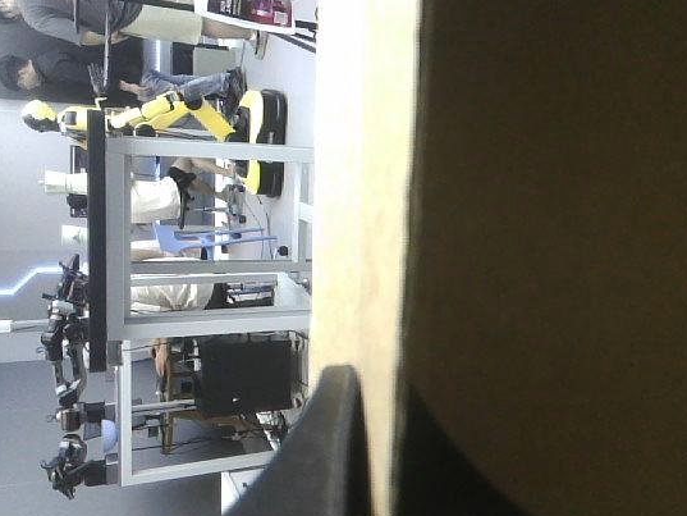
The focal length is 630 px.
The range from the camera to the spot at pixel (x=74, y=373) is 2.81 m.
The spot at pixel (x=192, y=488) sits 3.51 m from the camera.
The distance from the camera to the spot at pixel (x=225, y=64) comes out to 4.32 m.
The spot at pixel (x=3, y=208) lies at a distance from the spot at pixel (x=74, y=373) of about 1.83 m.
From the viewpoint of this photo, the spot at pixel (x=3, y=208) is 4.11 m away.
The vector from the spot at pixel (x=225, y=64) to the spot at pixel (x=192, y=488) has a length of 2.70 m.
From the lens, the spot at pixel (x=480, y=489) is about 0.08 m away.
The estimated distance from the spot at pixel (x=480, y=489) to the spot at pixel (x=344, y=387) is 0.03 m.
